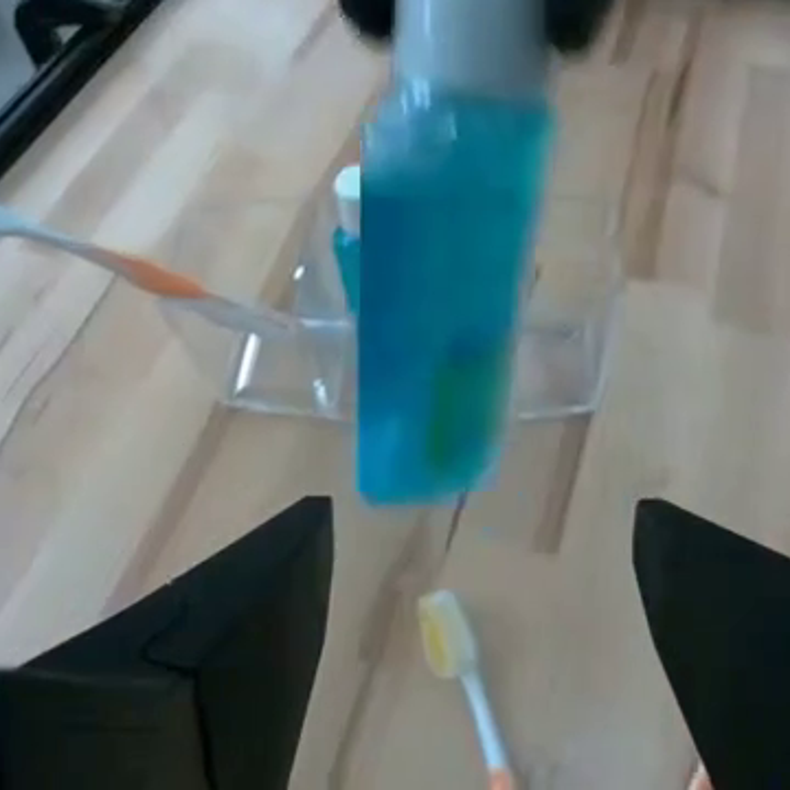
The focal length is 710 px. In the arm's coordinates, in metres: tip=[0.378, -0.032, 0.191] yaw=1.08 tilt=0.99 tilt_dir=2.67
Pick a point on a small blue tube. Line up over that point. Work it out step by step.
Small blue tube: pixel (446, 286)
Going straight down, the gripper lands at: (468, 758)
Gap right in the picture ≈ -0.005 m
Gap up in the picture ≈ 0.022 m
Picture right, in the arm's axes = (cos(yaw), sin(yaw)) = (cos(1.08), sin(1.08)) = (0.471, 0.882)
Picture up, in the arm's axes = (-sin(yaw), cos(yaw)) = (-0.882, 0.471)
Move = gap right × picture right + gap up × picture up = -0.005 × (0.471, 0.882) + 0.022 × (-0.882, 0.471) = (-0.022, 0.006) m
Goal = tip + move = (0.378, -0.032) + (-0.022, 0.006) = (0.356, -0.026) m
Distance to move = √((-0.022)² + 0.006²) = 0.023 m
Lined up before moving (within 0.02 m)? 0.023 ≥ 0.02, so no
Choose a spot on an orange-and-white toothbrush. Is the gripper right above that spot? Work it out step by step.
Orange-and-white toothbrush: pixel (62, 242)
Going straight down, the gripper lands at: (468, 758)
Gap right in the picture ≈ -0.136 m
Gap up in the picture ≈ 0.142 m
Picture right, in the arm's axes = (cos(yaw), sin(yaw)) = (cos(1.08), sin(1.08)) = (0.471, 0.882)
Picture up, in the arm's axes = (-sin(yaw), cos(yaw)) = (-0.882, 0.471)
Move = gap right × picture right + gap up × picture up = -0.136 × (0.471, 0.882) + 0.142 × (-0.882, 0.471) = (-0.189, -0.053) m
Goal = tip + move = (0.378, -0.032) + (-0.189, -0.053) = (0.189, -0.085) m
Distance to move = √((-0.189)² + (-0.053)²) = 0.196 m
Lined up (within 0.02 m)? 0.196 ≥ 0.02, so no
